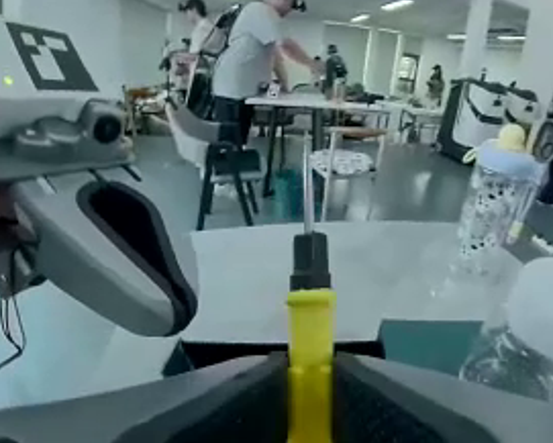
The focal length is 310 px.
**Question:** camera distance: point x=245, y=45 less than point x=243, y=292?
**Answer:** no

**Question:** camera distance: point x=417, y=13 less than point x=103, y=27?
**Answer:** no

**Question:** camera distance: point x=358, y=403 less than point x=45, y=254?
**Answer:** yes

**Question:** Tell me how far into the scene point x=327, y=158 sits, measured from the camera. In m, please. Roughly is fine.
**Answer:** roughly 2.0 metres

